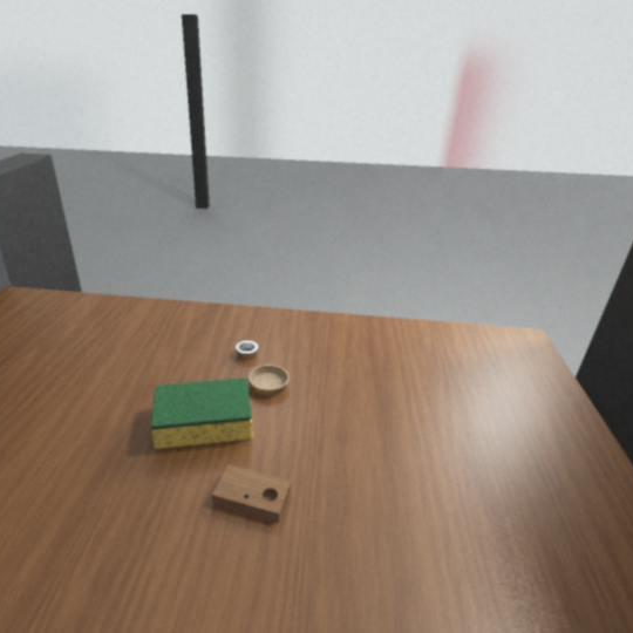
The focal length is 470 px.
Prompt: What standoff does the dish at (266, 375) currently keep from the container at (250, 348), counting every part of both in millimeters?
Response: 34

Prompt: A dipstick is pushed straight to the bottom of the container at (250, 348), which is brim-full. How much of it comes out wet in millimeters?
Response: 11

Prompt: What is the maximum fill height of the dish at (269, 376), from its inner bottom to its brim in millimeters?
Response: 10

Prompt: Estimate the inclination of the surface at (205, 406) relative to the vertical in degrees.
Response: 90

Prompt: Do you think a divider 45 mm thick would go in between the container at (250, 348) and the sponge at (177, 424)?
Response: Yes.

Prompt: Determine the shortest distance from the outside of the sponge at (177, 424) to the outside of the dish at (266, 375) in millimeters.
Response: 15

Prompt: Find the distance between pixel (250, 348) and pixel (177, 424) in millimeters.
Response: 208

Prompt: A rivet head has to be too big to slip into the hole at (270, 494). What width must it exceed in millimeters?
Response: 16

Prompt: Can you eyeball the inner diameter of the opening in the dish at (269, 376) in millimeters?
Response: 50

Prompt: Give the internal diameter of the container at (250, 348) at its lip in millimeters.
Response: 25

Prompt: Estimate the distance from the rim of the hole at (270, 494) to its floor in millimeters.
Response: 9

